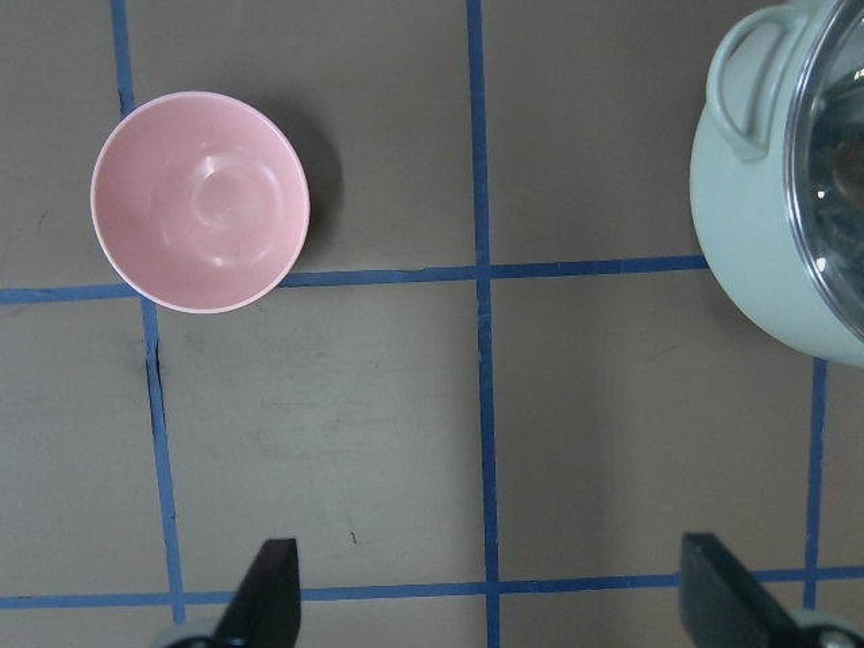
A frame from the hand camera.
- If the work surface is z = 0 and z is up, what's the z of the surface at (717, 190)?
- 7.0cm
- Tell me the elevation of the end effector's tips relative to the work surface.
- 29.1cm
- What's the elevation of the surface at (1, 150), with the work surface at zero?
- 0.0cm
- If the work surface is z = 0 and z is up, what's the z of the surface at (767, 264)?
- 10.1cm
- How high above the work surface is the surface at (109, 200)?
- 4.6cm
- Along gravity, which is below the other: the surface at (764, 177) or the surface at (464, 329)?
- the surface at (464, 329)
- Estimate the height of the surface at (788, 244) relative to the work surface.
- 12.5cm
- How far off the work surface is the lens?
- 44.3cm
